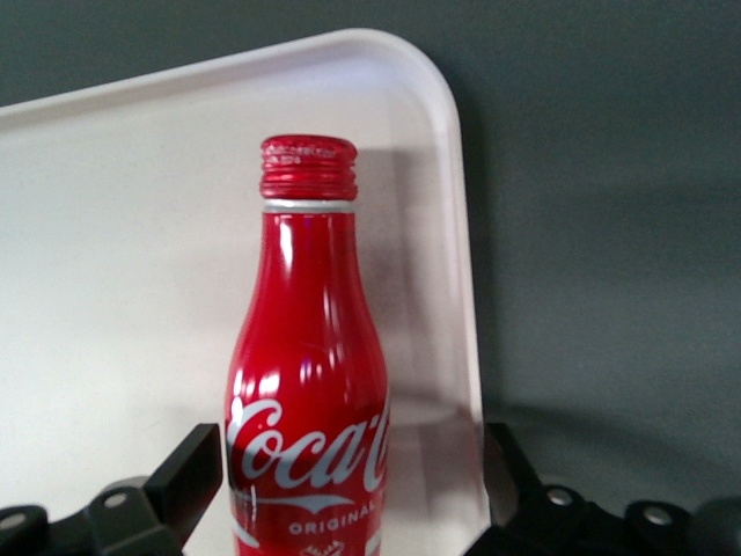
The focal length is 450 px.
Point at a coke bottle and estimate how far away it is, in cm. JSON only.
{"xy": [307, 388], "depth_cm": 12.5}
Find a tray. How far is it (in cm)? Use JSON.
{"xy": [132, 203], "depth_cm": 18.6}
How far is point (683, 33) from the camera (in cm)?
13.5
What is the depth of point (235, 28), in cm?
16.8
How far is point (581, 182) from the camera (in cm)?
14.7
